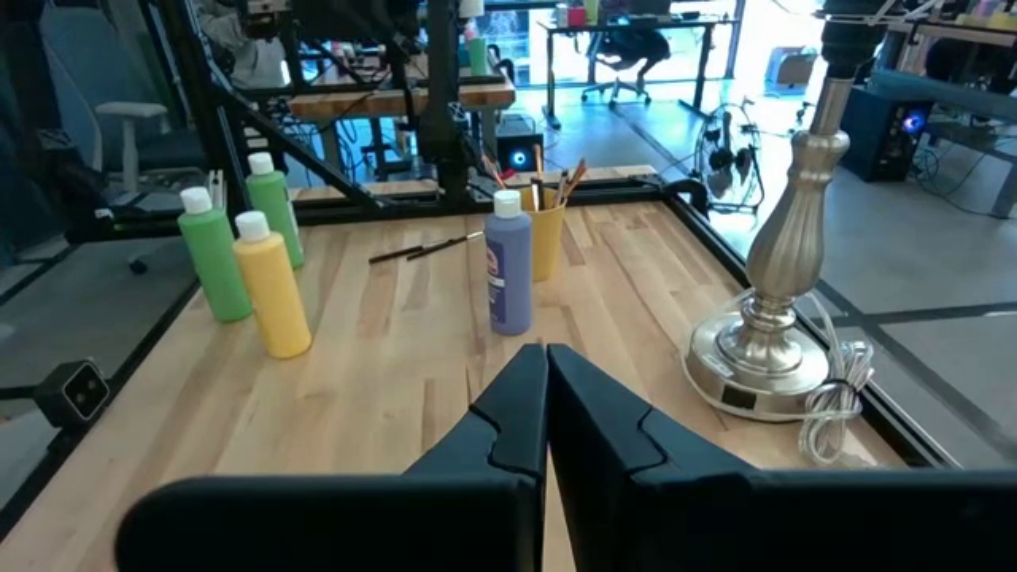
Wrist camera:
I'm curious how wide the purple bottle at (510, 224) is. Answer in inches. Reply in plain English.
Width-wise, the purple bottle at (510, 224) comes in at 1.8 in.
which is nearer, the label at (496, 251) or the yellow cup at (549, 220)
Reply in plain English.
Of the label at (496, 251) and the yellow cup at (549, 220), the one in front from the camera's view is the label.
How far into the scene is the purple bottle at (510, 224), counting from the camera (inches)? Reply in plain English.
The image puts the purple bottle at (510, 224) at a depth of 20.7 in.
